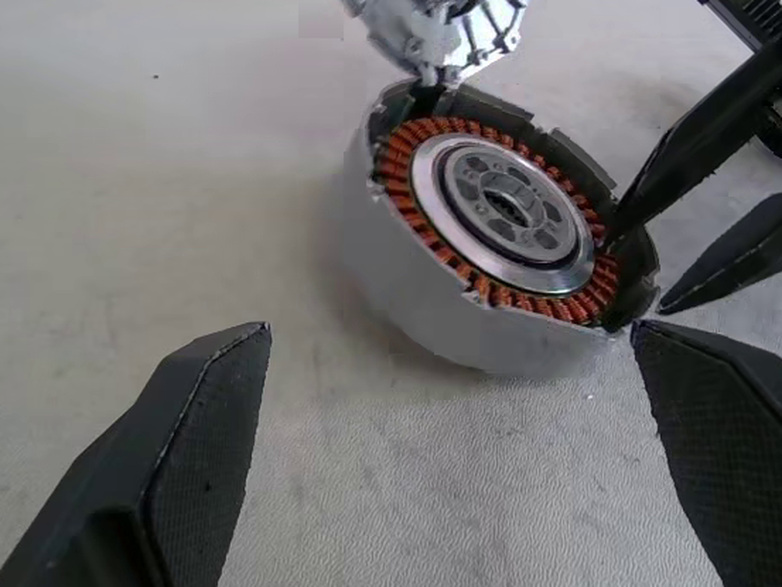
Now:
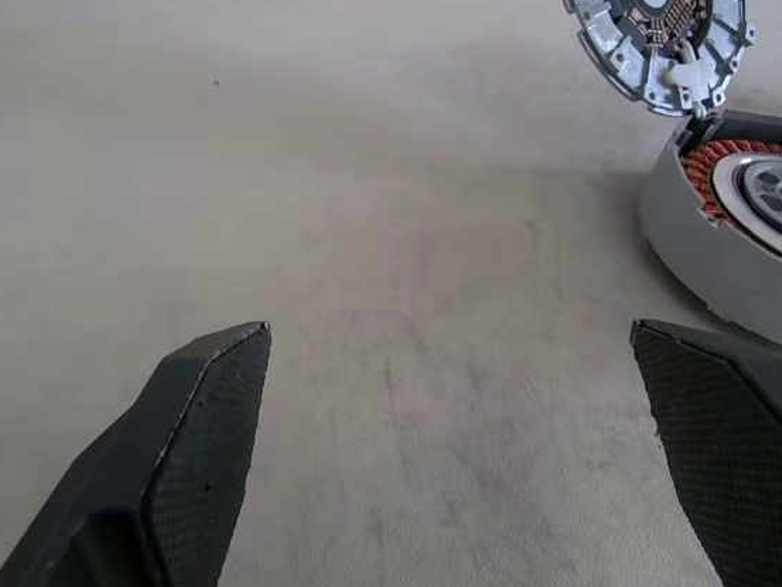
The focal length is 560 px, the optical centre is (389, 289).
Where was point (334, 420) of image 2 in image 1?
hidden
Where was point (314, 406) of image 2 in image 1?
hidden
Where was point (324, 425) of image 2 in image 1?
hidden
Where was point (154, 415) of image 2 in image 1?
on the gripper
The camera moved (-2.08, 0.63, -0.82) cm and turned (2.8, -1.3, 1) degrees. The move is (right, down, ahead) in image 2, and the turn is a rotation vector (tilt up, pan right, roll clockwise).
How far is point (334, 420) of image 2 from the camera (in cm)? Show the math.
Same point in image 1: hidden, so can't triangulate
Depth ≈ 10.9 cm
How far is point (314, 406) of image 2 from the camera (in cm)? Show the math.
Same point in image 1: hidden, so can't triangulate
Depth ≈ 11.0 cm
